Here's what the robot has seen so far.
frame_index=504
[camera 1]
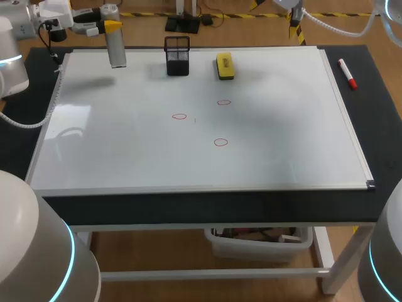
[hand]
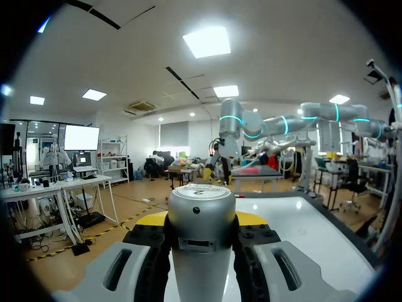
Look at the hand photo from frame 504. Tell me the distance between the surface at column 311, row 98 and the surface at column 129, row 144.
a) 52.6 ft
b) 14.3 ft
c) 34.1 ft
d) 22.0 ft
d
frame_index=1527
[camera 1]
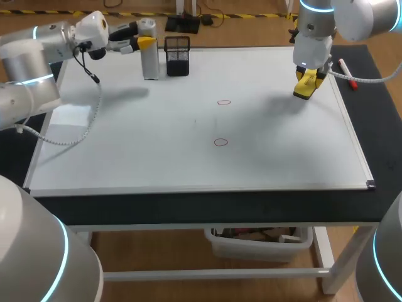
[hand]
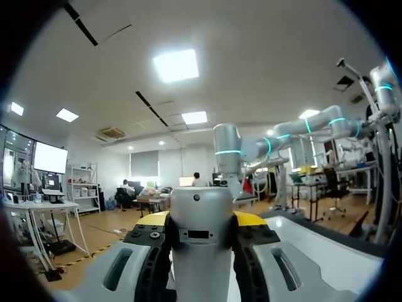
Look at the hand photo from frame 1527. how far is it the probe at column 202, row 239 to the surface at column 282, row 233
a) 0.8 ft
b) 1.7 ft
b
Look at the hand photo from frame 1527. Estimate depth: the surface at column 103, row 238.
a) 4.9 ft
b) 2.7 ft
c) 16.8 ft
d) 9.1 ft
a
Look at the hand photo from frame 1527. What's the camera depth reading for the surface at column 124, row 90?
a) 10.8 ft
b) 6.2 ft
b
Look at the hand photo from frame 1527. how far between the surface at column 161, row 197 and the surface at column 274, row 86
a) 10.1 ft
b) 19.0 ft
a
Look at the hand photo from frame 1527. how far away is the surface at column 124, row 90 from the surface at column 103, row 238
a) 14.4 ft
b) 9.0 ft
b
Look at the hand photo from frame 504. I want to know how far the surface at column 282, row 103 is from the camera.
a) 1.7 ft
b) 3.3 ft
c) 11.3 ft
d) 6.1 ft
c
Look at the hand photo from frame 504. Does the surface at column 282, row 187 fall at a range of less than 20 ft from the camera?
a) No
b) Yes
b
